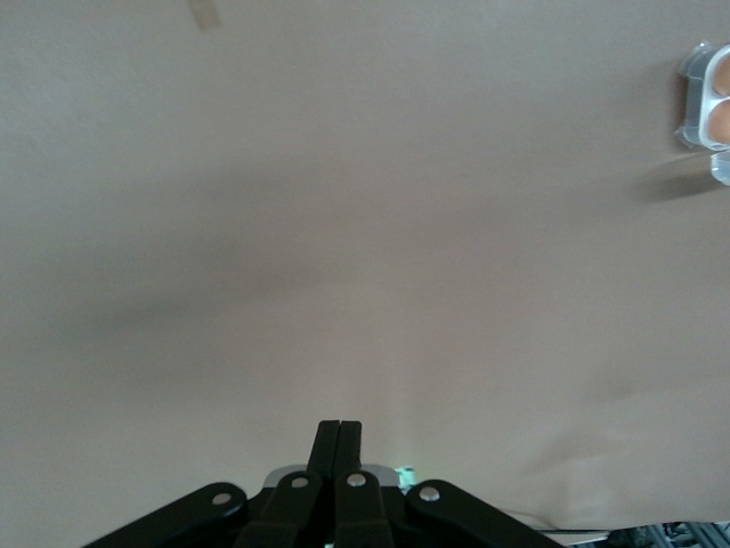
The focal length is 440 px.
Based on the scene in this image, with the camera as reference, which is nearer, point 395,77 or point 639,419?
point 395,77

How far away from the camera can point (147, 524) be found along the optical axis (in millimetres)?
100

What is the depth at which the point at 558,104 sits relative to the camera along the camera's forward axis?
0.47 meters

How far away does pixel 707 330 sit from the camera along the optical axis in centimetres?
60.1

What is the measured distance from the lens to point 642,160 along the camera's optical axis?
50.1 centimetres

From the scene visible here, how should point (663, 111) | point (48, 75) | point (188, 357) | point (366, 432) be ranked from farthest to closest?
point (366, 432) > point (188, 357) > point (663, 111) > point (48, 75)

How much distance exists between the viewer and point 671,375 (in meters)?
0.63

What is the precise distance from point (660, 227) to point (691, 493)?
0.51 metres

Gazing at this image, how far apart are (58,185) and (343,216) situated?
12.64 inches

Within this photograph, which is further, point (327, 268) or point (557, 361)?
point (557, 361)

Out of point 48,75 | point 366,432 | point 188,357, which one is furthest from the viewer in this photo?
point 366,432

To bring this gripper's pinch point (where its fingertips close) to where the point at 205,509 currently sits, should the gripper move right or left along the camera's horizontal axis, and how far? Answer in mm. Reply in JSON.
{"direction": "left", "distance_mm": 28}

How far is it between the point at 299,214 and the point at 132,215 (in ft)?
0.63

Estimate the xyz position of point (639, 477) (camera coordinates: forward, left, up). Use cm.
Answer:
(71.8, -44.4, -32.6)

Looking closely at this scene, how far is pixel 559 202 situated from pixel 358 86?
267 mm

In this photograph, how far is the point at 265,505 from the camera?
0.11 metres

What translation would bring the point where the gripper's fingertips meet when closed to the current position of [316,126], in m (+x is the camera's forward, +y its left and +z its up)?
(0.310, 0.046, 0.226)

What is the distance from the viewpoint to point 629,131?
0.49m

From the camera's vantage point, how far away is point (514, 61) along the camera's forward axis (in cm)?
45.4

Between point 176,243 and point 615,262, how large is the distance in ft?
1.77

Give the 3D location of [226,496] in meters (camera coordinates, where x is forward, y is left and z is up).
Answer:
(0.109, 0.035, -0.054)

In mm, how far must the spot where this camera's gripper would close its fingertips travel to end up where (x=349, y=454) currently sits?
30

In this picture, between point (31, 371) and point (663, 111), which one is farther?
point (31, 371)

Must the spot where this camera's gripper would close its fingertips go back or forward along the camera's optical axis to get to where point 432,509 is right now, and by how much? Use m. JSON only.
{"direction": "back", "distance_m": 0.061}

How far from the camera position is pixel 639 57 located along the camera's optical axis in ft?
1.50

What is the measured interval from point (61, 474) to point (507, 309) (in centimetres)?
70.7

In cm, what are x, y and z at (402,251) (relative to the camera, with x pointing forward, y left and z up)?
(53.8, -4.1, 3.3)
